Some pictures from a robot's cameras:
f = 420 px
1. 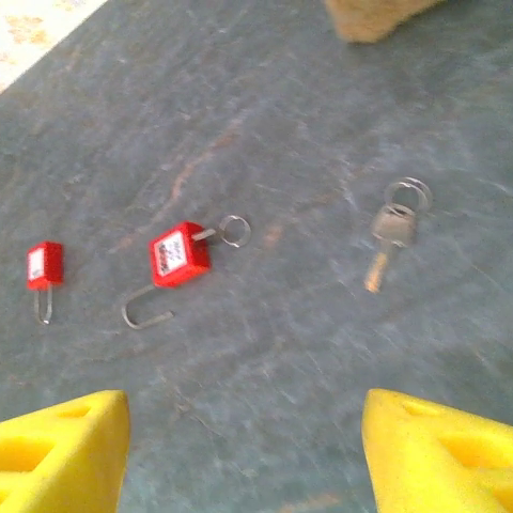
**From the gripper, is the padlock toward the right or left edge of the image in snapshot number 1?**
left

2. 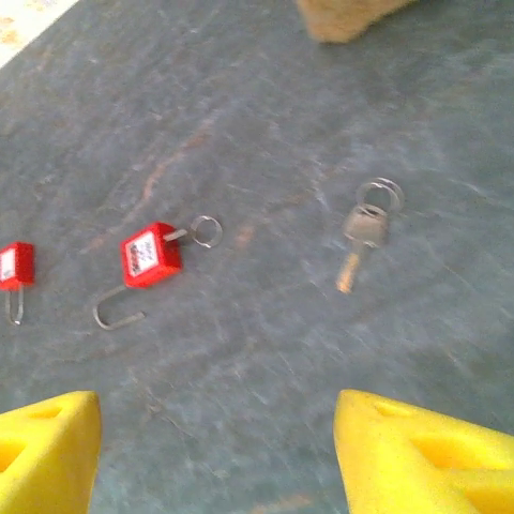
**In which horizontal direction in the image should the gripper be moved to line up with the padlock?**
left

